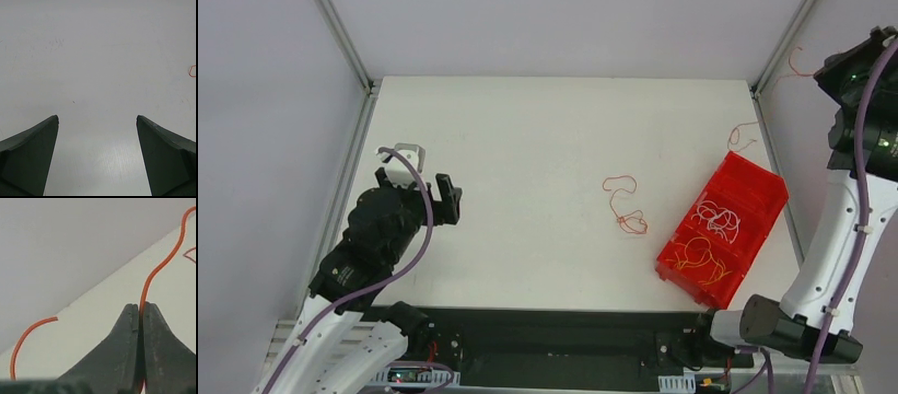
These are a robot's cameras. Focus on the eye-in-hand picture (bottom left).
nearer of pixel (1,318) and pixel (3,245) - pixel (3,245)
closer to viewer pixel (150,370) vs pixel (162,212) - pixel (150,370)
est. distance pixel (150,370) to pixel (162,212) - 27.0 in
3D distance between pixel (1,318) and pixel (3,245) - 7.7 in
